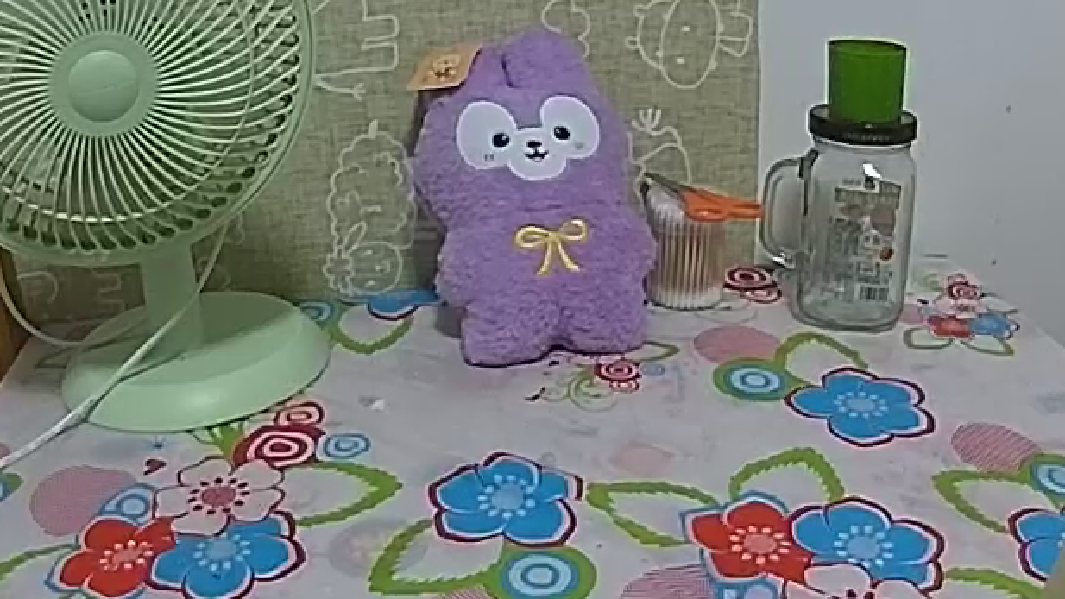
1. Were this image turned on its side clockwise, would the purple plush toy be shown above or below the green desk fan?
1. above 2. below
2.
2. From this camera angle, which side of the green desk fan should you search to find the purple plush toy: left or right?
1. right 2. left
1.
